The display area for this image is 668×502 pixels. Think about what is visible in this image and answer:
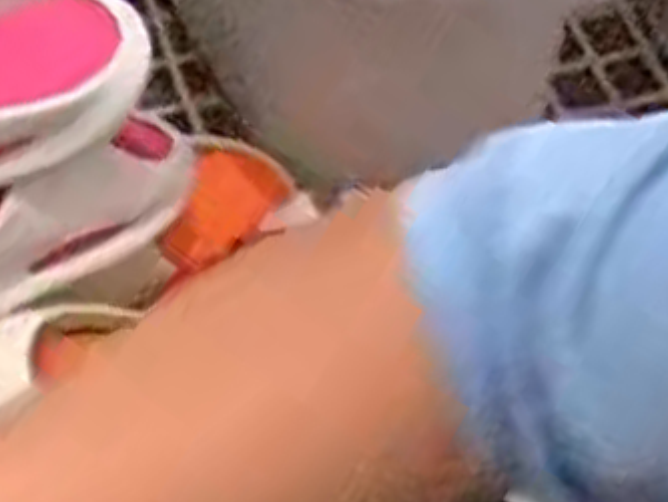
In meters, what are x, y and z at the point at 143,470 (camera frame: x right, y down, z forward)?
(-0.045, 0.052, 0.349)

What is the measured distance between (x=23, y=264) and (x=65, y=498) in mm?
430

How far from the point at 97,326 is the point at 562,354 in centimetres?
48.6

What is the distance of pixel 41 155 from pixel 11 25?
8.4 centimetres

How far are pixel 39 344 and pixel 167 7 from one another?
1.357 feet

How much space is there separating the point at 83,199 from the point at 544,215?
45.9 centimetres

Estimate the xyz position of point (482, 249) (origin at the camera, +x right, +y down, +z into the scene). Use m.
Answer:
(0.034, 0.000, 0.341)

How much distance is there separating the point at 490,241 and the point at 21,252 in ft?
1.510

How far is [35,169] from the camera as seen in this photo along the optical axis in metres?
0.735

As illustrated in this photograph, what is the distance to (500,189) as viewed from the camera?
1.131 ft

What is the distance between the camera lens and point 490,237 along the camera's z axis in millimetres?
341

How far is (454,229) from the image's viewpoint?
345mm

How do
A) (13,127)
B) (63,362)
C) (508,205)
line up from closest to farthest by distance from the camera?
(508,205) < (13,127) < (63,362)

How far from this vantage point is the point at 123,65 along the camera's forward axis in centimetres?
72.6

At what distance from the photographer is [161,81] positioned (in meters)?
1.130

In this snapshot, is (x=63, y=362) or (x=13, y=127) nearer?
(x=13, y=127)

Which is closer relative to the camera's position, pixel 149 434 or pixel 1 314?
pixel 149 434

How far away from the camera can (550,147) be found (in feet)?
1.133

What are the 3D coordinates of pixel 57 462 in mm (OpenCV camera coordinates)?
(-64, 49, 343)

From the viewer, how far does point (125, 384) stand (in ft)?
1.122

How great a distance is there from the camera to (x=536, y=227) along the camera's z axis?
0.335 metres

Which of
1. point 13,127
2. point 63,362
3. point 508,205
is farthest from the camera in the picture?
point 63,362

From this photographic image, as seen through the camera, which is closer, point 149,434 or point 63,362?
point 149,434
